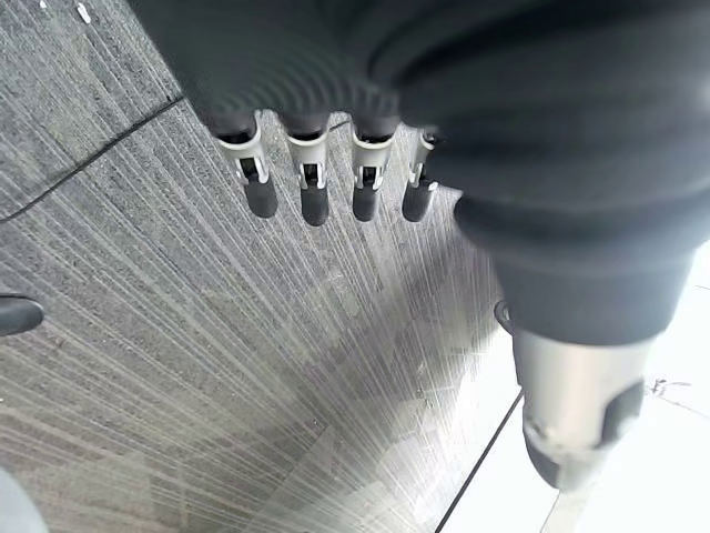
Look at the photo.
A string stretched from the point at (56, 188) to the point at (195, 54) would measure sixty-seven centimetres.
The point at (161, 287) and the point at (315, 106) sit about seventy-four centimetres from each other.
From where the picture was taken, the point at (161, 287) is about seventy-one centimetres away.
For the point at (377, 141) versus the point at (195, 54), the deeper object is the point at (377, 141).
